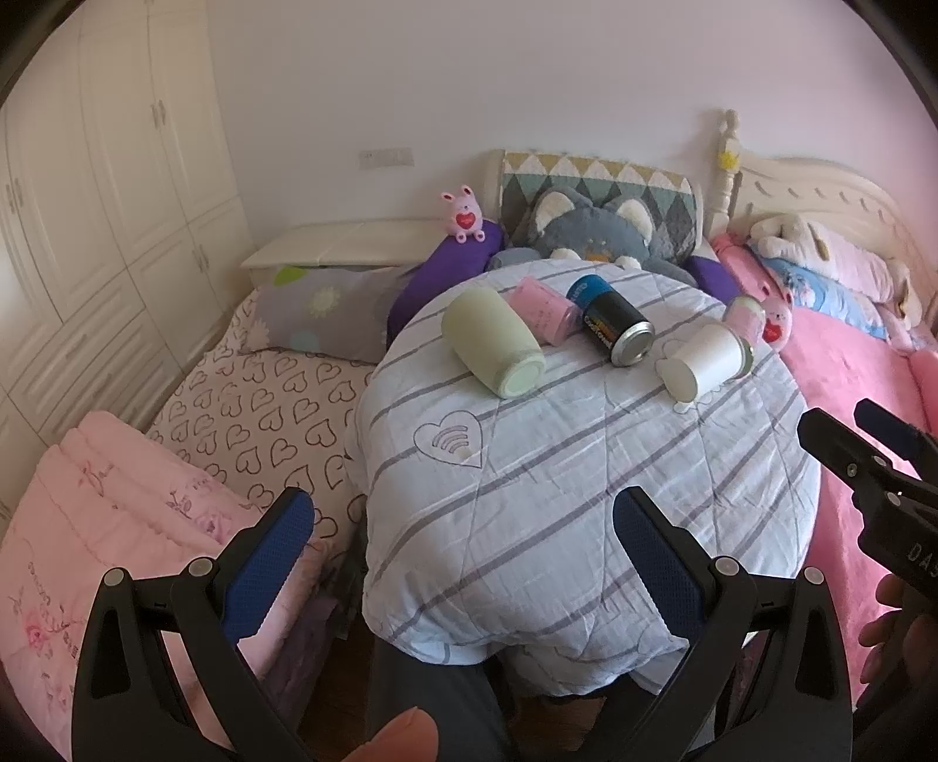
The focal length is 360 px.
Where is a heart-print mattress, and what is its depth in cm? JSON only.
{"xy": [264, 405], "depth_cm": 97.3}
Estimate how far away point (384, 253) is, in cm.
122.4
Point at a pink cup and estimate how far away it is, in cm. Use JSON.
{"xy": [541, 313], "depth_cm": 38.8}
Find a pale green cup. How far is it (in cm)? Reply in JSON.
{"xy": [492, 343], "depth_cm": 33.7}
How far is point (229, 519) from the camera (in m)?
0.54
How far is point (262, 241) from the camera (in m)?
1.71
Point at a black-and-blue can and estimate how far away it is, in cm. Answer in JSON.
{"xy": [613, 320], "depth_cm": 36.3}
